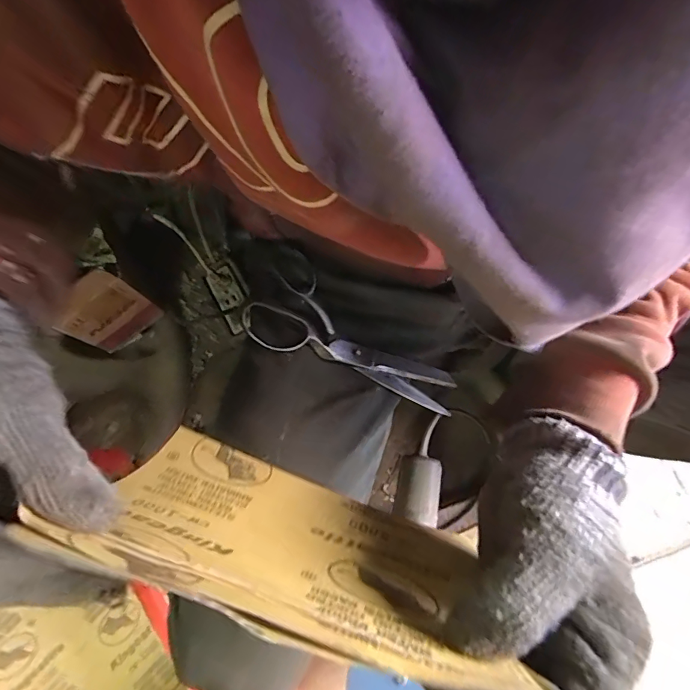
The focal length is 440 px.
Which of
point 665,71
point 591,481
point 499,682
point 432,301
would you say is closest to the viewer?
point 665,71

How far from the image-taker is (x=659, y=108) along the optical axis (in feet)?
0.334

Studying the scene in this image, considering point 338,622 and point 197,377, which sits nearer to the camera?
point 338,622

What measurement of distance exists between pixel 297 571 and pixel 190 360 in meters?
0.514

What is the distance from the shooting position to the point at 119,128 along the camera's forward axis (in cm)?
28.4

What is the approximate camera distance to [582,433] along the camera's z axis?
240 millimetres

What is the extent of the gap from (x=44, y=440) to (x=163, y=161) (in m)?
0.228

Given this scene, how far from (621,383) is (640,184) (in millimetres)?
185

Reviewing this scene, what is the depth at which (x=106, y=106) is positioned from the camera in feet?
0.869

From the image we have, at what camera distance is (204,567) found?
0.650ft

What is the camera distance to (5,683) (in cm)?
53.2

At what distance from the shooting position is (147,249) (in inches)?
28.73

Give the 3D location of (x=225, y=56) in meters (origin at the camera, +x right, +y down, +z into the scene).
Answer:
(-0.050, -0.120, 0.185)

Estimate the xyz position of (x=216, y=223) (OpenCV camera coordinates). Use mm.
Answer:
(-208, -195, 711)

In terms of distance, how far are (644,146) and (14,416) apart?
0.249m

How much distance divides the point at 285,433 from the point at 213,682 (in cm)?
17.1

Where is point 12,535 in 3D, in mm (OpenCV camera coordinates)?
(-136, 78, 178)

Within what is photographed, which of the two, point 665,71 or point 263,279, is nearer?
point 665,71

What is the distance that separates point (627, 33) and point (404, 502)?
0.531 metres

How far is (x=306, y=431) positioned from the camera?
365 millimetres

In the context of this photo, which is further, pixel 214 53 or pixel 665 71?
pixel 214 53

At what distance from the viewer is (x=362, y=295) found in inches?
16.71

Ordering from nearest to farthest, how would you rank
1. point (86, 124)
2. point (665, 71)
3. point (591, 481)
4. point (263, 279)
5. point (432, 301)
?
1. point (665, 71)
2. point (591, 481)
3. point (86, 124)
4. point (432, 301)
5. point (263, 279)
